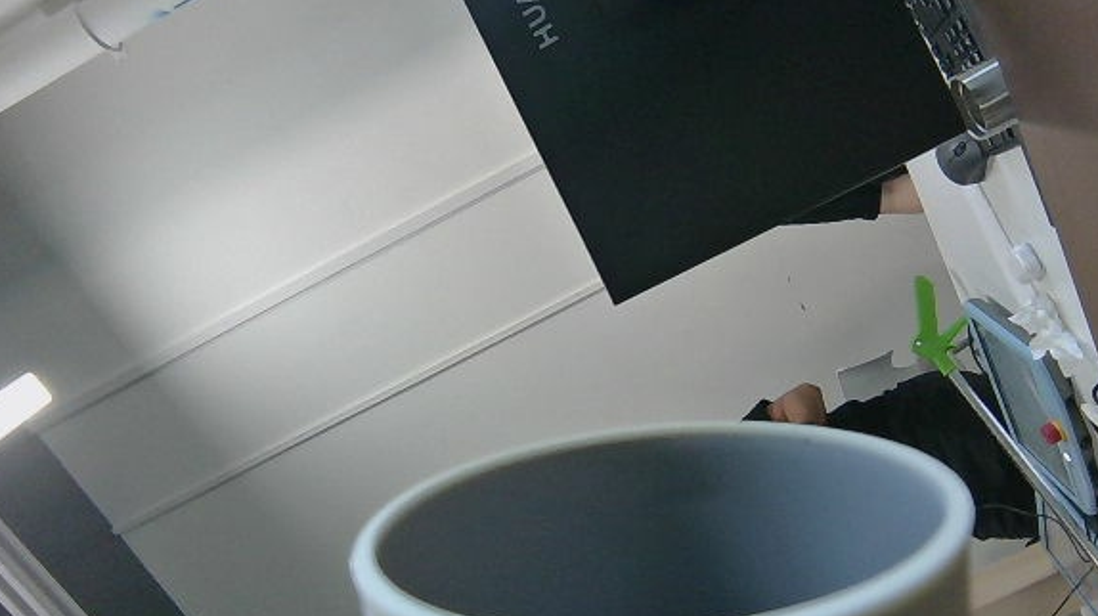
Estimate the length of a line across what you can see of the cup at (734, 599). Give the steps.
Actual span ≈ 7.5 cm
Edge pixels: (360, 599), (965, 599)
Span in the image = 965 − 360 = 605 px
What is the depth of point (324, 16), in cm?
255.1
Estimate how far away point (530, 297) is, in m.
2.74
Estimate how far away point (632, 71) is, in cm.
72.0
